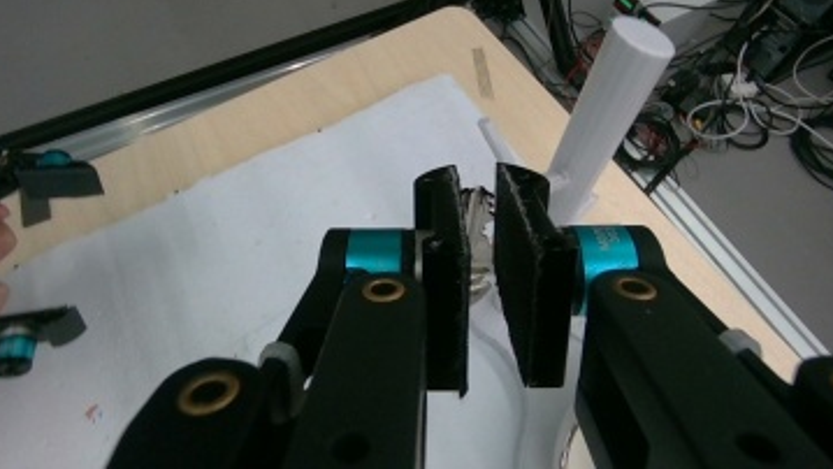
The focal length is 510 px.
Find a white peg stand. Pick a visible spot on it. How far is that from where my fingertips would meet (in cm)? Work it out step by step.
Where the fingertips would meet: pixel (463, 219), depth ≈ 11.2 cm
White peg stand: pixel (634, 56), depth ≈ 14.4 cm
Forward = object depth - fingertip depth = 14.4 - 11.2 = 3.2 cm
Right of the fingertips ≈ 5.1 cm
Down from the fingertips ≈ -4.4 cm
Straight-line distance = √(forward² + right² + down²) = √(3.2² + 5.1² + (-4.4)²) = 7.5 cm
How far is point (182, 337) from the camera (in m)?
0.359
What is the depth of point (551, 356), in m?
0.083
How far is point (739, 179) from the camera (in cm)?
121.2
